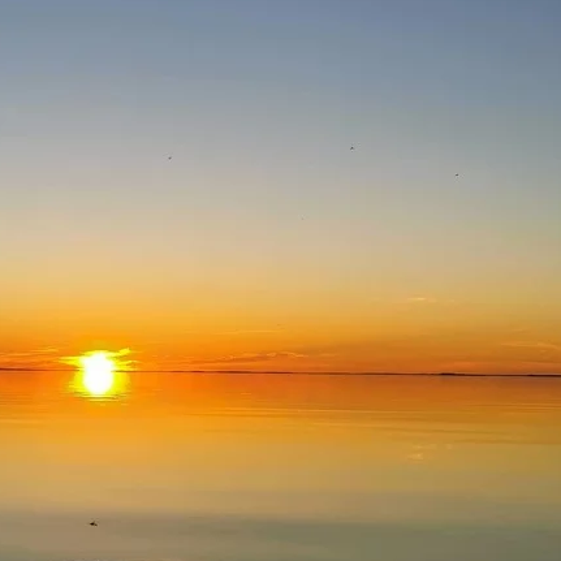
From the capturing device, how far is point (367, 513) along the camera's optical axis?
38697mm

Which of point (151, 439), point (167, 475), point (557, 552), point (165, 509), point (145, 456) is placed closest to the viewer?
point (557, 552)

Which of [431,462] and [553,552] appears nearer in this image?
[553,552]

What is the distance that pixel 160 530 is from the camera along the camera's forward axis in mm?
34148

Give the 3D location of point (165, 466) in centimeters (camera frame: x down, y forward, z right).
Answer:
(944, 5299, -579)

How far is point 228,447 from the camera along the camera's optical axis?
2526 inches

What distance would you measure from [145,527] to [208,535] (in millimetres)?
2574

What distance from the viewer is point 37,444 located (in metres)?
64.5

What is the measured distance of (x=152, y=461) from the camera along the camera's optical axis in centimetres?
5568

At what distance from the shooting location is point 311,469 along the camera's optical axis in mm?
52158

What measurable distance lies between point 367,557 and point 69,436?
4434 cm

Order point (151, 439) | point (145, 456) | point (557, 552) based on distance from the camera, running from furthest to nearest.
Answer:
point (151, 439), point (145, 456), point (557, 552)

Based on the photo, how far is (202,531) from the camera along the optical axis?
112 feet

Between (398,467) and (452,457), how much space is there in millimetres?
6360

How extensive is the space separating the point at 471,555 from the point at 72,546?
11.8 metres

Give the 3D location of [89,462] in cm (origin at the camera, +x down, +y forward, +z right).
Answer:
(950, 5426, -996)

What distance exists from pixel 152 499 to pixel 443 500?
11.6 metres

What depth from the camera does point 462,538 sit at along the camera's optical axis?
33.9 m

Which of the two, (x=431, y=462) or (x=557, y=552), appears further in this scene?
(x=431, y=462)

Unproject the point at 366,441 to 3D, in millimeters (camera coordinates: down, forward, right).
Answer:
(10586, 69287, 5621)

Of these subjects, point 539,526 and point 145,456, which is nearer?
point 539,526

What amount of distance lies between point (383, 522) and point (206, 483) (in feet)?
38.5

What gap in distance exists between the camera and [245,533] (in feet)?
111
